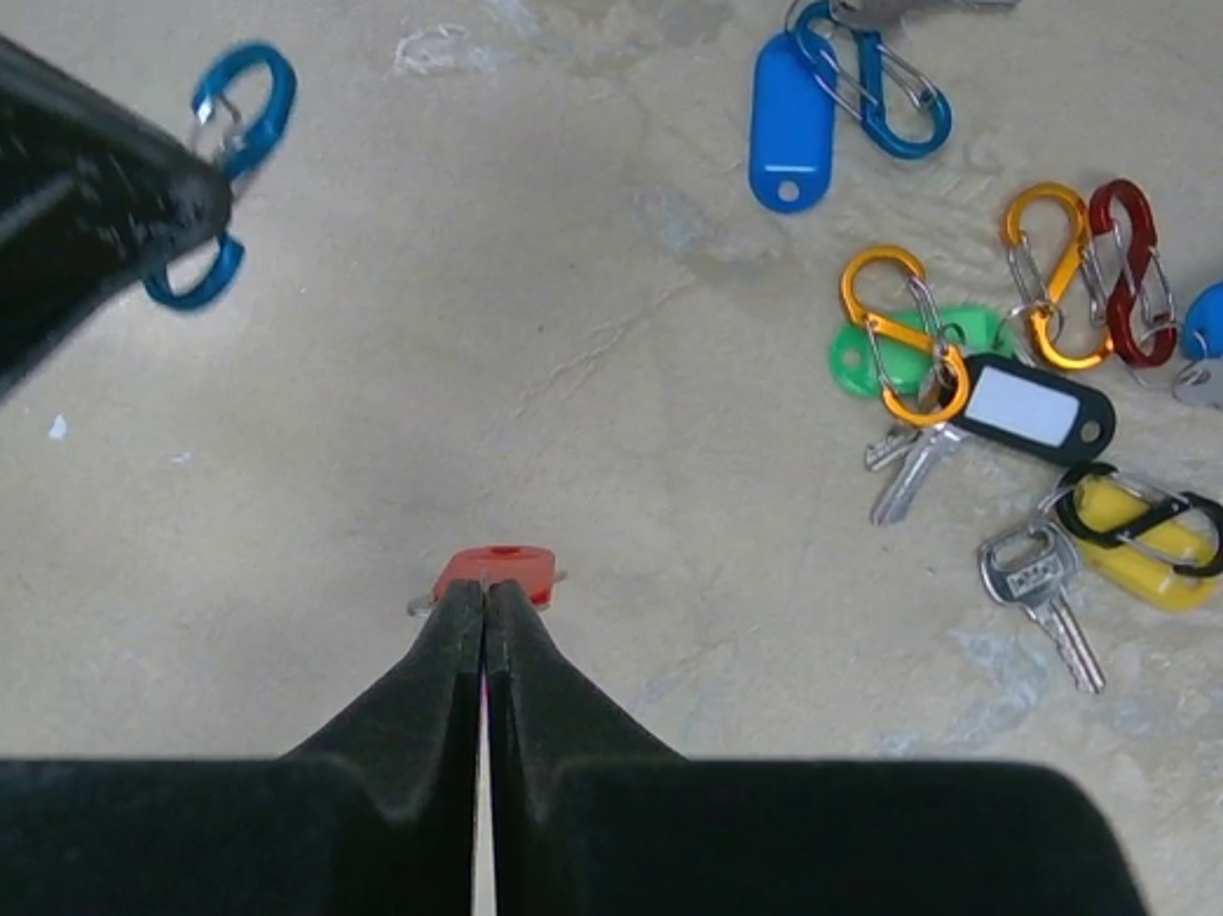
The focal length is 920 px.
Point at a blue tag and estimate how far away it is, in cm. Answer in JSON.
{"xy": [790, 104], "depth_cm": 24.8}
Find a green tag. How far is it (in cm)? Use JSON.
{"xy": [973, 326], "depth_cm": 25.0}
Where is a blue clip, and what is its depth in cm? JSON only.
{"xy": [258, 139], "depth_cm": 16.1}
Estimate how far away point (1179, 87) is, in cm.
24.6
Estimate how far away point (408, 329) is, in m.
0.259
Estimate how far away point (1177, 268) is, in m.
0.249
